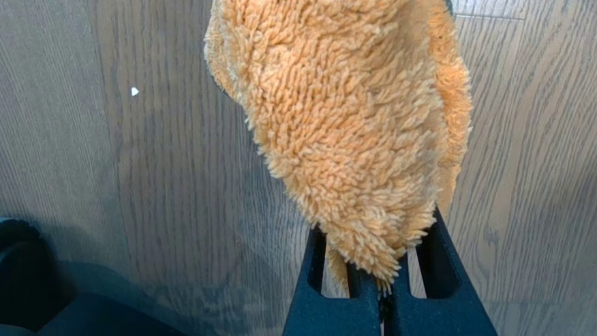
Depth estimate for the surface at (119, 283), please.
Roughly 515mm.
What distance separates the surface at (216, 125) from the camera?
Roughly 429mm.
Can you tell me whether the surface at (236, 241) or the surface at (595, 58) is closer to the camera?
The surface at (595, 58).
Compute the depth of the surface at (85, 33) in camera coordinates.
Roughly 403mm.
distance camera the surface at (240, 240)
Roughly 480mm.
